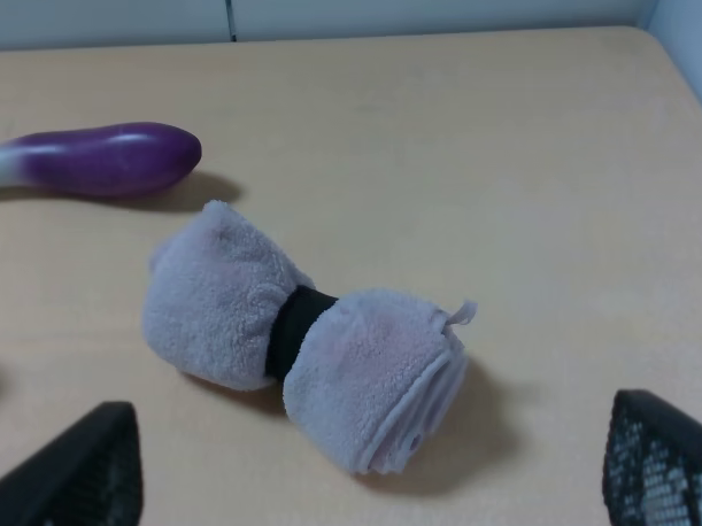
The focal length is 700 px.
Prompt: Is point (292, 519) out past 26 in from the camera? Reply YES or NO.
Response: NO

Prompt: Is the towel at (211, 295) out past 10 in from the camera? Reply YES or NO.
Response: YES

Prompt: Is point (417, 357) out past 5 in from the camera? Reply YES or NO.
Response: YES

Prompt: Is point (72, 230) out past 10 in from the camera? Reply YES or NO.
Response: YES

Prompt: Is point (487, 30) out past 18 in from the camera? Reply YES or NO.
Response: YES

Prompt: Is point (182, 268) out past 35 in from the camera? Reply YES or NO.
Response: NO

